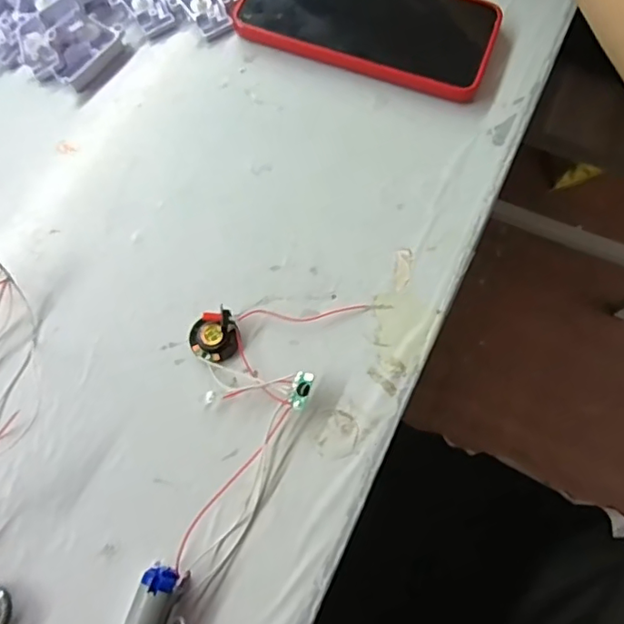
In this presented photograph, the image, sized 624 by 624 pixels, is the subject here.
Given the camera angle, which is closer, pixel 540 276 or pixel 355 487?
pixel 355 487

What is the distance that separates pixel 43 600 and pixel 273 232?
0.216m

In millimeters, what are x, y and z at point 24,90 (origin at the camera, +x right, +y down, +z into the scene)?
(-179, -139, 370)

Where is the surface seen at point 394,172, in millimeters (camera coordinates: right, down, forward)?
(51, -84, 337)

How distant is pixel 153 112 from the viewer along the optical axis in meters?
0.362

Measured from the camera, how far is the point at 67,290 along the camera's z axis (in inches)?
12.60

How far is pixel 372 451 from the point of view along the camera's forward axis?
0.283 meters

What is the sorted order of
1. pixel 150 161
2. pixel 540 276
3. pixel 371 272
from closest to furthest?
pixel 371 272 → pixel 150 161 → pixel 540 276

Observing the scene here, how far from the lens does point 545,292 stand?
3.413 feet

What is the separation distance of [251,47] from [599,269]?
85.3cm

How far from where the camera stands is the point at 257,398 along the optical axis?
0.296 m

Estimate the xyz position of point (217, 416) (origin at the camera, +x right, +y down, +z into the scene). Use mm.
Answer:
(-47, 54, 292)

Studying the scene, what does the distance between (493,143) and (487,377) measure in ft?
2.462

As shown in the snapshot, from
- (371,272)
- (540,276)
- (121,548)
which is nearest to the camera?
(121,548)

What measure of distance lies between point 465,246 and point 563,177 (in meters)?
0.969

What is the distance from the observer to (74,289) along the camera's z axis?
320 mm

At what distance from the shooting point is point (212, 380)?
0.296m

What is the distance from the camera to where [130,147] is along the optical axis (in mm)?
352

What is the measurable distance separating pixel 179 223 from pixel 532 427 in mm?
875

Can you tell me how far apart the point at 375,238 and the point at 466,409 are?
771 millimetres

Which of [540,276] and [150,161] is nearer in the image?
[150,161]

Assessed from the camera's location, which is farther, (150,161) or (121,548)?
(150,161)

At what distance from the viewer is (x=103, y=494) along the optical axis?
0.929ft
